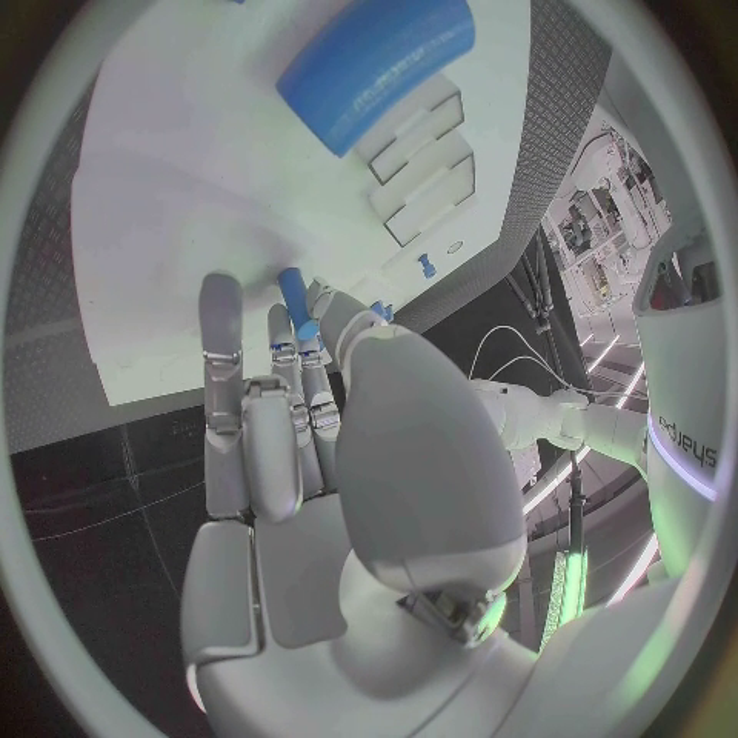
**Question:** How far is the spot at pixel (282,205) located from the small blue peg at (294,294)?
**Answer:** Roughly 1.7 inches.

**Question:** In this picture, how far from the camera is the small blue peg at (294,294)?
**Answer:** Roughly 4.8 inches.

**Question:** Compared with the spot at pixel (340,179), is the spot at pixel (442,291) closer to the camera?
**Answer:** No.

